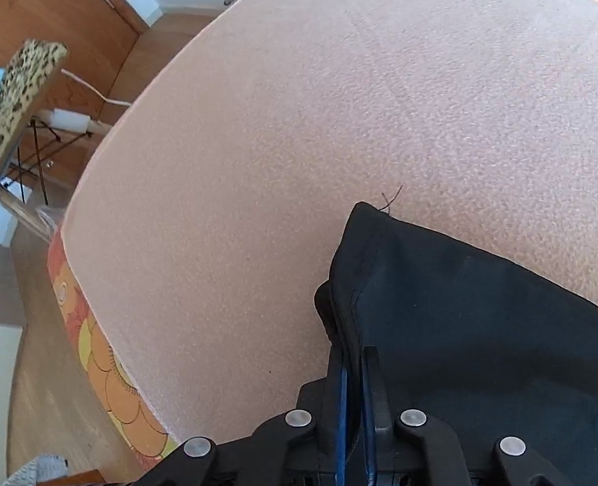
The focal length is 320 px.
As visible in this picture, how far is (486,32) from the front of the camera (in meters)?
0.167

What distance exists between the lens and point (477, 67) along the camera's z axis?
161mm

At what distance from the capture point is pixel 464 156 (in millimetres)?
149

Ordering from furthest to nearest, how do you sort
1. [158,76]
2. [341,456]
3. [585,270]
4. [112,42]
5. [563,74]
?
[112,42], [158,76], [563,74], [585,270], [341,456]

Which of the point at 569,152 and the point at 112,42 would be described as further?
the point at 112,42

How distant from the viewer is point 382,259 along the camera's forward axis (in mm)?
139

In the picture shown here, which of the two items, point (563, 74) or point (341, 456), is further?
point (563, 74)

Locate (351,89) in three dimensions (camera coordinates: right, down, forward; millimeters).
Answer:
(30, -97, 187)

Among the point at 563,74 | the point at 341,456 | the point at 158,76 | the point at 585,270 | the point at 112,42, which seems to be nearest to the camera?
the point at 341,456

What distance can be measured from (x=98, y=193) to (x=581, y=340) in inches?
14.73

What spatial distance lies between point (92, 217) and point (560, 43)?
0.413 m

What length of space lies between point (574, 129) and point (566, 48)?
84 millimetres

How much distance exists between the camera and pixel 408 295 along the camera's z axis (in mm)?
135

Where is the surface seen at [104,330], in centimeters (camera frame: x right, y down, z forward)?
(-15.6, 6.4, 21.7)

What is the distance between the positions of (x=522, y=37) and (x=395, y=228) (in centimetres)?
18.1

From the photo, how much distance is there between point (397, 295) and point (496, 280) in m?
0.046

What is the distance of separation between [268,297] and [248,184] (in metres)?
0.070

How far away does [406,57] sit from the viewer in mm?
181

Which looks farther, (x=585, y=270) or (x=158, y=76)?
(x=158, y=76)

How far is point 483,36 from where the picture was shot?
0.167 metres

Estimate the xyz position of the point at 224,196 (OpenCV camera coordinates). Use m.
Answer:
(-0.046, -0.029, 0.198)

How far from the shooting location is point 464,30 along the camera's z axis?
173mm

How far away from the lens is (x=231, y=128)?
0.214 metres
